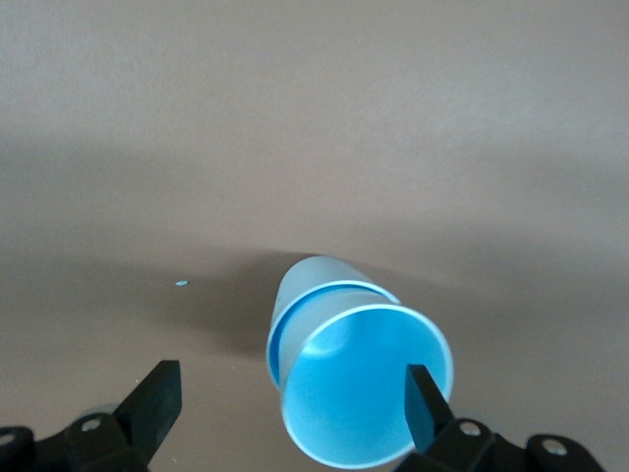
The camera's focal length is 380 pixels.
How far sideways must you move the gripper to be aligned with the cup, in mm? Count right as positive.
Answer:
+28
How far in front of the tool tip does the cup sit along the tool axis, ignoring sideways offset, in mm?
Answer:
93
